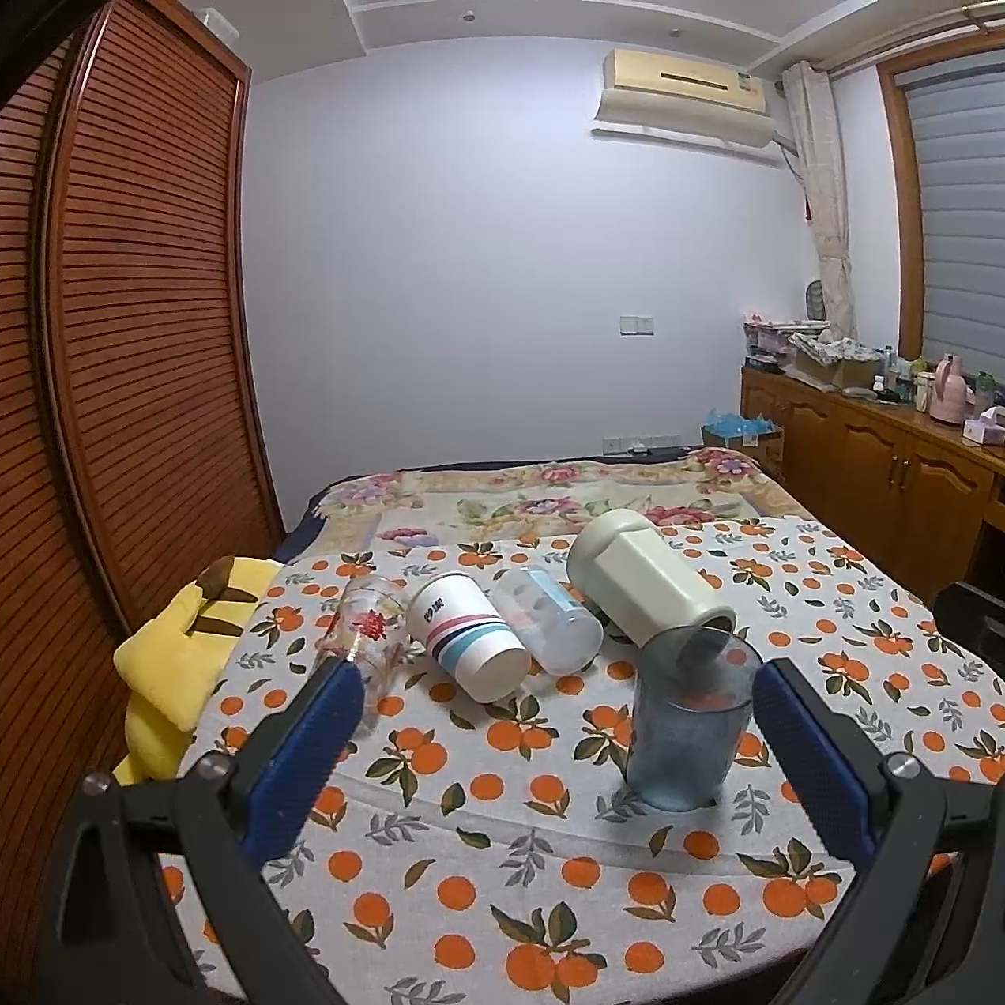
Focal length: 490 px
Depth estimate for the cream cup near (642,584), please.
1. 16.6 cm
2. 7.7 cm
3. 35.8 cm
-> 3.
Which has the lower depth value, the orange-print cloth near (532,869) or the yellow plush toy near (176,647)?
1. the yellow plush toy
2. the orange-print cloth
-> 2.
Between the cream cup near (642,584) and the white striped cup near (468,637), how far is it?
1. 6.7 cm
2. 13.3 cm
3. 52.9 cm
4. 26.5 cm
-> 2.
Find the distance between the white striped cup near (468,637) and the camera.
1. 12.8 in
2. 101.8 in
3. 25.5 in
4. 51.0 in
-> 1.
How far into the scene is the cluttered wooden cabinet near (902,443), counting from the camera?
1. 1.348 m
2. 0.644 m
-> 1.
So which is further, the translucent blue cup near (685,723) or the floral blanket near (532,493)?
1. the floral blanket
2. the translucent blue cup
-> 1.
